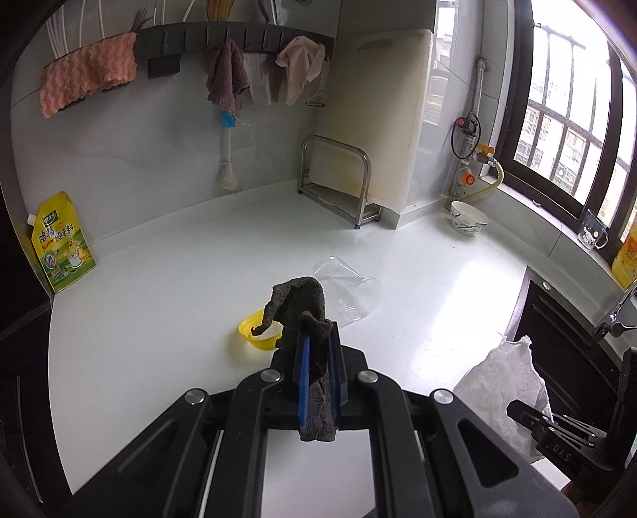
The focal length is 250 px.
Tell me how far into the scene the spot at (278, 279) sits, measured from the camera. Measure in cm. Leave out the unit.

38.6

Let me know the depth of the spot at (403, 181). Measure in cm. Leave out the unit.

41.3

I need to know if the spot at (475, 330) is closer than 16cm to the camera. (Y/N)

N

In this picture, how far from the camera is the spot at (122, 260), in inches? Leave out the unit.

14.7

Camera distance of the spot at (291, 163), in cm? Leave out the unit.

58.4

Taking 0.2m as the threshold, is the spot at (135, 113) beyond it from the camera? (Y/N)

Y

